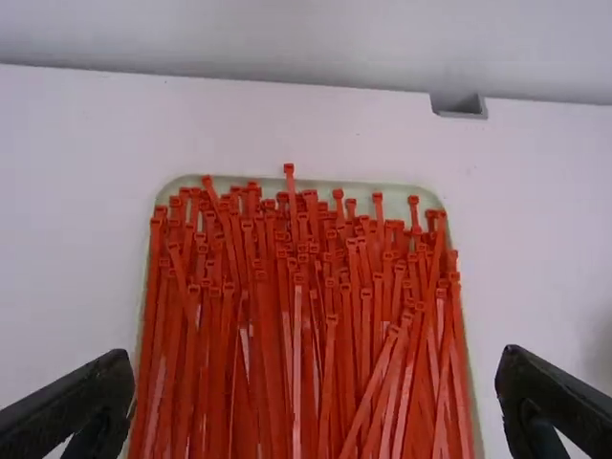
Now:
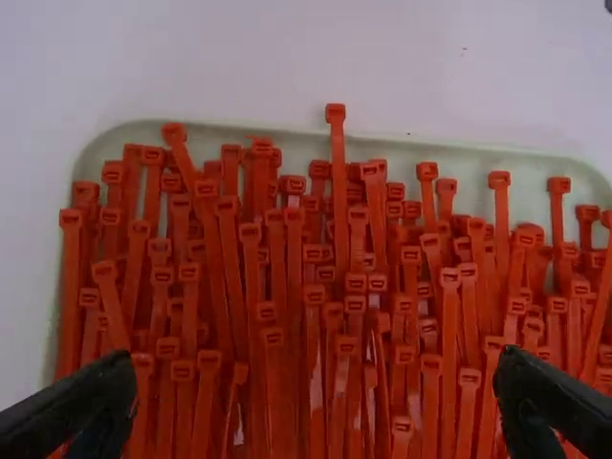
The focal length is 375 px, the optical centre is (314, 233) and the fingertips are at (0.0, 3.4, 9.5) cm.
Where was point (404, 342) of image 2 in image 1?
[330, 276]
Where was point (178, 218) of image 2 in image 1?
[209, 222]
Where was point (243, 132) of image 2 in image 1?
[242, 179]
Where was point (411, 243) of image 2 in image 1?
[331, 228]
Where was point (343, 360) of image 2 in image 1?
[298, 285]
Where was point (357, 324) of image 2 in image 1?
[304, 267]
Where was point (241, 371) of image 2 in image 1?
[245, 293]
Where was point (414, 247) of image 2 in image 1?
[332, 230]
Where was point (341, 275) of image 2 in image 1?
[295, 247]
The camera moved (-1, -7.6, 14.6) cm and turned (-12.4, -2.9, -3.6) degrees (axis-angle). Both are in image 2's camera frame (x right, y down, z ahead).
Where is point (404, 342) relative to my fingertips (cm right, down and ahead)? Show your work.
Match in image 1: (330, 276)
Lens distortion: small
Without the rotation = (330, 276) rotated by (12.4, 2.9, 3.6) degrees = (349, 196)
Parallax in y = 196 - 342 = -146 px
Pixels from centre = 196 - 233 = -37 px
Depth = (focal length * move down - pixels from centre * move ahead) / parallax = (375 * (-7.6) - (-37) * 14.6) / (-146) = (-2850 - (-540.2)) / (-146) = -2309.8 / (-146) = 15.8 cm
Right of the camera = (x - centre x) * depth / focal length = (404 - 314) * 15.8 / 375 = 3.8 cm
Down from the camera = (y - centre y) * depth / focal length = (342 - 233) * 15.8 / 375 = 4.6 cm
Offset = (right, down, depth) - fingertips = (3.8, 4.6, 15.8) - (0.0, 3.4, 9.5) = (3.8, 1.2, 6.3) cm
Is that point where the fingertips would close? no
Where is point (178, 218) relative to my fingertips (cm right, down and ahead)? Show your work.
Match in image 1: (209, 222)
Lens distortion: small
Without the rotation = (209, 222) rotated by (12.4, 2.9, 3.6) degrees = (230, 133)
Parallax in y = 133 - 218 = -85 px
Pixels from centre = 133 - 233 = -100 px
Depth = (focal length * move down - pixels from centre * move ahead) / parallax = (375 * (-7.6) - (-100) * 14.6) / (-85) = (-2850 - (-1460)) / (-85) = -1390 / (-85) = 16.4 cm
Right of the camera = (x - centre x) * depth / focal length = (178 - 314) * 16.4 / 375 = -5.9 cm
Down from the camera = (y - centre y) * depth / focal length = (218 - 233) * 16.4 / 375 = -0.7 cm
Offset = (right, down, depth) - fingertips = (-5.9, -0.7, 16.4) - (0.0, 3.4, 9.5) = (-5.9, -4.1, 6.9) cm
Is that point where the fingertips would close? no
